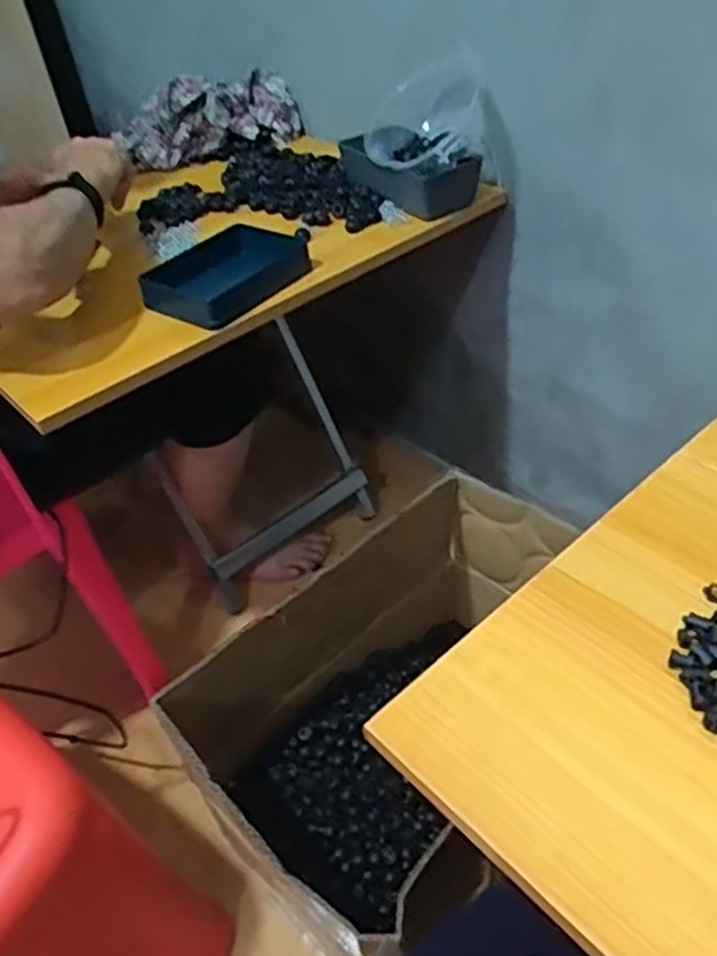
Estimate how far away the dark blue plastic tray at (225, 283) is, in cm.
77.9
